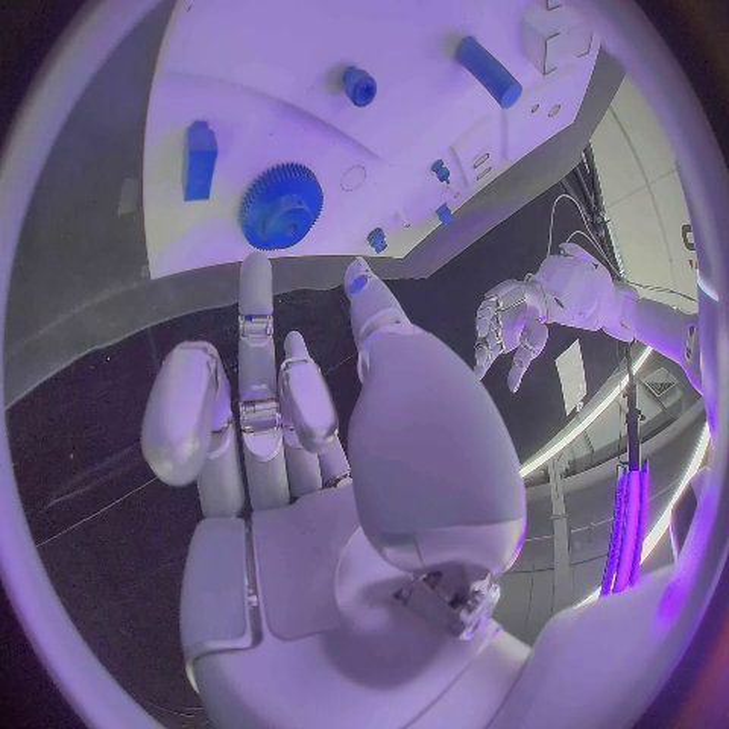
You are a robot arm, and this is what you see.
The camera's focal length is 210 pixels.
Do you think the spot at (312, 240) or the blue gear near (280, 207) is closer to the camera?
the blue gear near (280, 207)
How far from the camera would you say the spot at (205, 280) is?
14.3cm
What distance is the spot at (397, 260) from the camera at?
39.3cm
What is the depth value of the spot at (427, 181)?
19.1cm
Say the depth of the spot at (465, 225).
39.9cm
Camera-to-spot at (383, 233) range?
23.9cm
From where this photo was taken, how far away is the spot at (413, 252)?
40.1cm
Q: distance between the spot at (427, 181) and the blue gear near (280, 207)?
17.5cm
